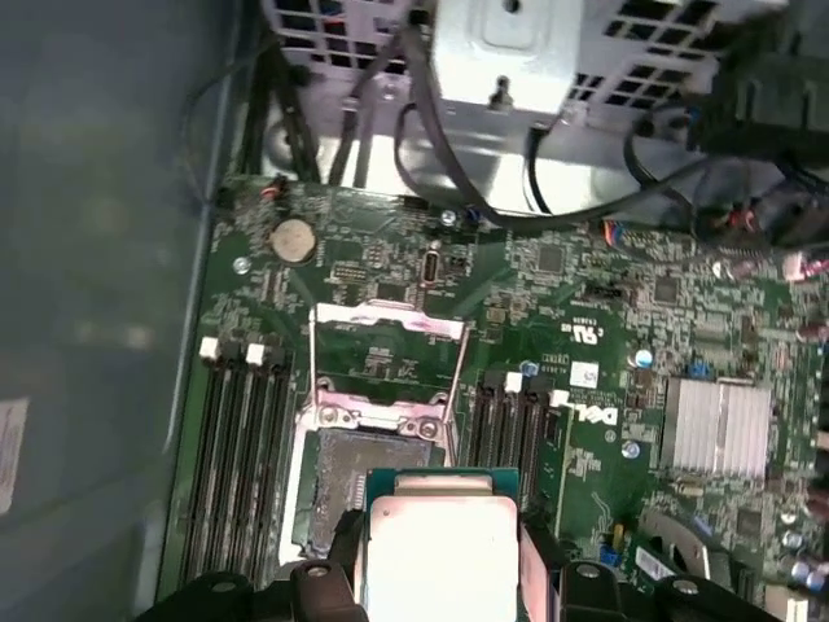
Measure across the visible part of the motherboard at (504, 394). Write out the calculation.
Actual size ~ 30.4 cm
Edge pixels: (189, 386), (820, 404)
Size in the image = sqrt((820 - 189)**2 + (404 - 386)**2) = 631 px
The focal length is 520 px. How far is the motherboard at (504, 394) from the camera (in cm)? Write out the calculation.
Depth = focal length * actual size / size in the image = 520 * 30.4 / 631 = 25.1 cm
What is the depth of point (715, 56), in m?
0.21
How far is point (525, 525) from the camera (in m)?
0.14
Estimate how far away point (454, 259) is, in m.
0.24
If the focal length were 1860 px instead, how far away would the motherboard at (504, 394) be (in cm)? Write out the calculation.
Depth = focal length * actual size / size in the image = 1860 * 30.4 / 631 = 89.6 cm
